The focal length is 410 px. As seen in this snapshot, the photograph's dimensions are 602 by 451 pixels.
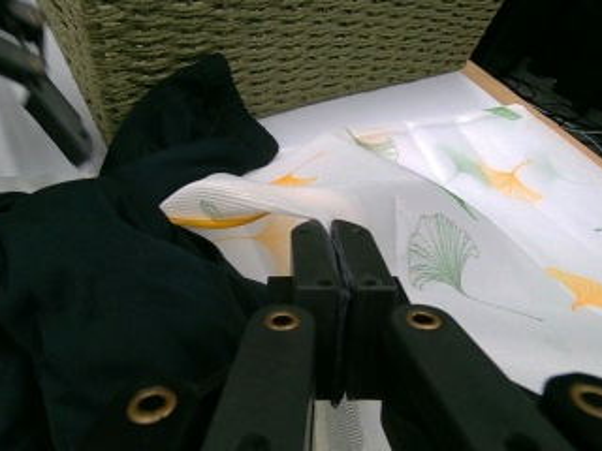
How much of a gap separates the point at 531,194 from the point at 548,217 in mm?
24

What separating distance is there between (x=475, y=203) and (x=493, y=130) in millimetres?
107

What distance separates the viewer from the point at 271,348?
0.208 feet

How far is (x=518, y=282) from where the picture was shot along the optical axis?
276 millimetres

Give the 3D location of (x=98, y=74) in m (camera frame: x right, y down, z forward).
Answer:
(-0.120, -0.090, 0.239)

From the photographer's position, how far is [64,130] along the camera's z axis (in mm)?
187

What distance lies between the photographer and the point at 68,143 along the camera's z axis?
0.189 meters

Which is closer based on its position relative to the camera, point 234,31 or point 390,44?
point 234,31

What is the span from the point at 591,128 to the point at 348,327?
2067 mm

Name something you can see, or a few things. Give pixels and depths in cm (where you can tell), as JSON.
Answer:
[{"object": "leaf cloth", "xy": [506, 233], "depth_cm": 30.7}, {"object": "garment", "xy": [64, 282]}]

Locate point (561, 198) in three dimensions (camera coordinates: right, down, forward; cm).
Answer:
(22.0, -2.3, 34.7)

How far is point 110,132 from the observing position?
0.272m

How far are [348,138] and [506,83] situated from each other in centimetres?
183.0

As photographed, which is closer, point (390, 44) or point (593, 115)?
point (390, 44)

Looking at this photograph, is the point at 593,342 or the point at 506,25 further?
the point at 506,25

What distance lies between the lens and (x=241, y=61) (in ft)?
0.937

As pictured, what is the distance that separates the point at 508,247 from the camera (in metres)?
0.290

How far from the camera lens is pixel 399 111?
37.9cm
